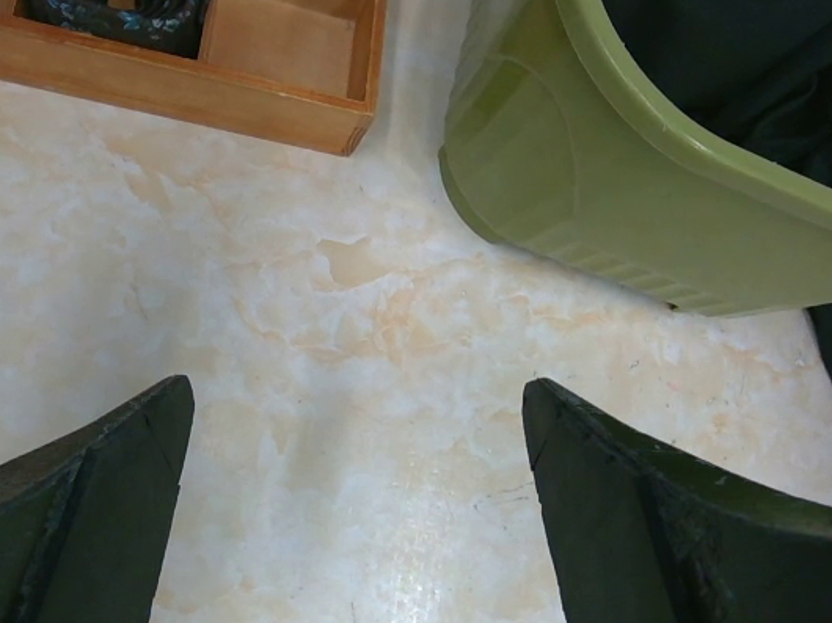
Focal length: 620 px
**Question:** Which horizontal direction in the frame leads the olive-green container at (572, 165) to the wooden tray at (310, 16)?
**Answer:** Left

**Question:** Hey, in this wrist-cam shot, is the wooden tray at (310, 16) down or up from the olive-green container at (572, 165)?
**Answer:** Up

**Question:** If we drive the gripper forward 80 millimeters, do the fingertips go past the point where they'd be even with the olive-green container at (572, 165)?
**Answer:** No

